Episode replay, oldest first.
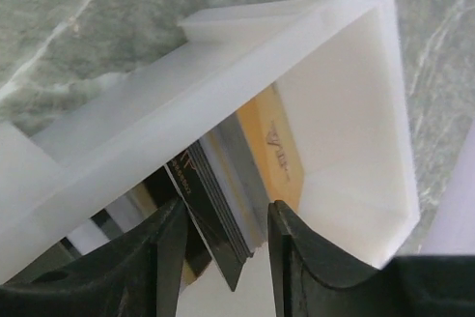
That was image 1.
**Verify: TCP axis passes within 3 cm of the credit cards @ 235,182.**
yep

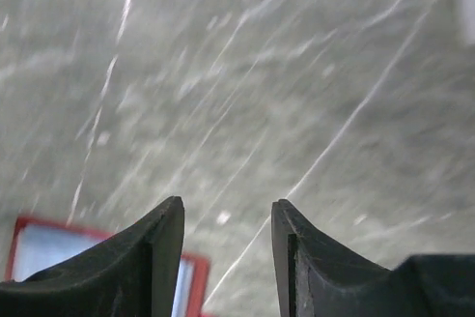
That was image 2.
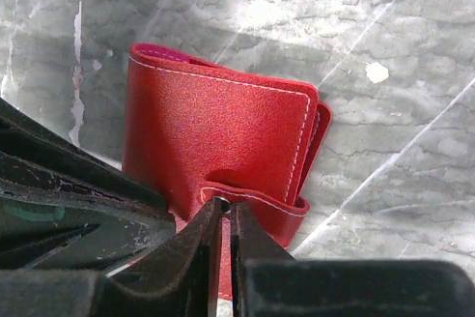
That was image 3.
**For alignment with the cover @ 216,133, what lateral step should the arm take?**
left 0.6 cm

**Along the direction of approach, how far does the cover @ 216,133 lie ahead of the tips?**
~1.3 cm

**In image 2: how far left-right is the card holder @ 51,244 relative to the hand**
left 14.4 cm

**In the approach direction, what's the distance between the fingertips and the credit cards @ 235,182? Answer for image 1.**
~1.8 cm

